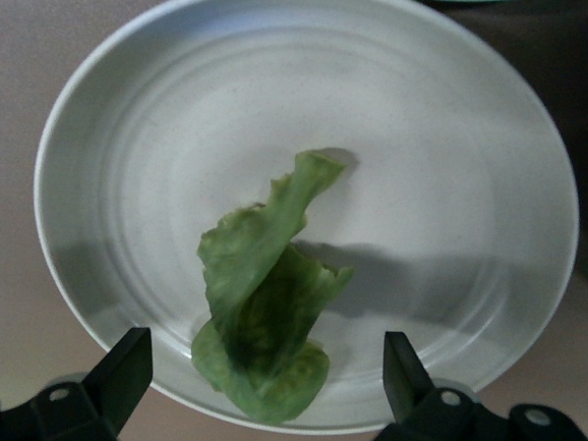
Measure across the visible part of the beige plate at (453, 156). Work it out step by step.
Actual span ≈ 18.6 cm
Edge pixels: (35, 205), (577, 205)
Span in the image = 577 − 35 = 542 px
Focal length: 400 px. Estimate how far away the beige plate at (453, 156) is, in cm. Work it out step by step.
Distance = focal length × actual span / span in the image = 400 × 18.6 / 542 = 13.7 cm
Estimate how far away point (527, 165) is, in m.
0.12
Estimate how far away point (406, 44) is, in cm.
11.6
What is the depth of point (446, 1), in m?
0.12
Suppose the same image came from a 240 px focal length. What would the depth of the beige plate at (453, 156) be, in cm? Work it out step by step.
Distance = focal length × actual span / span in the image = 240 × 18.6 / 542 = 8.2 cm
